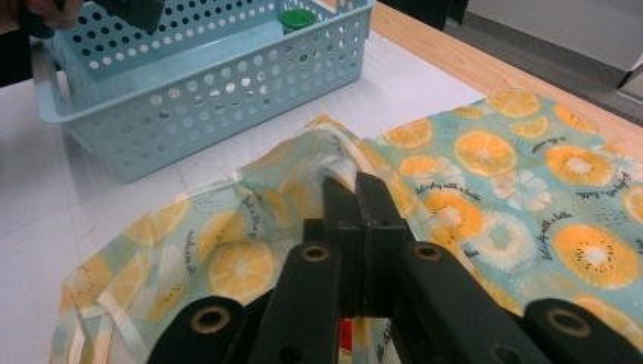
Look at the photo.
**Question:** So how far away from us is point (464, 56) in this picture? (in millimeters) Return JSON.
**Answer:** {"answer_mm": 425}

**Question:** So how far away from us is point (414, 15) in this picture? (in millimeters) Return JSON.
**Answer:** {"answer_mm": 1360}

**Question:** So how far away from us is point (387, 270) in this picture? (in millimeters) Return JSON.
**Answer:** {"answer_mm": 78}

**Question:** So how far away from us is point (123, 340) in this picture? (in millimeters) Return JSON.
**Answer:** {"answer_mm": 204}

